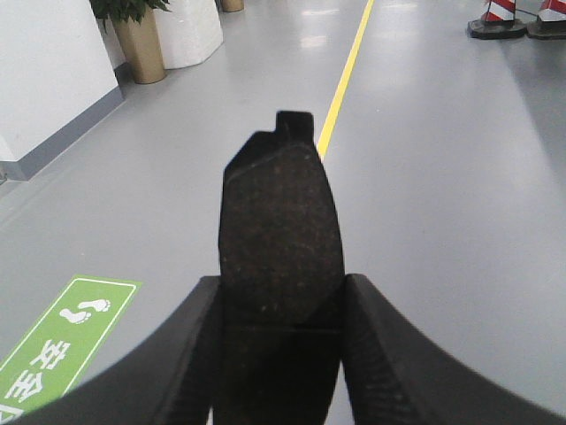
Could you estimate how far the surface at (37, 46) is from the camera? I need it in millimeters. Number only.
2305

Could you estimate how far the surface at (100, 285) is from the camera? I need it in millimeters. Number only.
1578

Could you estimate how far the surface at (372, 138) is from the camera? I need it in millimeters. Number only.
2225

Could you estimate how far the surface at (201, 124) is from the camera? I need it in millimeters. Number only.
2583

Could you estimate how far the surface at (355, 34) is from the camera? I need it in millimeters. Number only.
3680

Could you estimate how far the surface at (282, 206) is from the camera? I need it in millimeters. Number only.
127

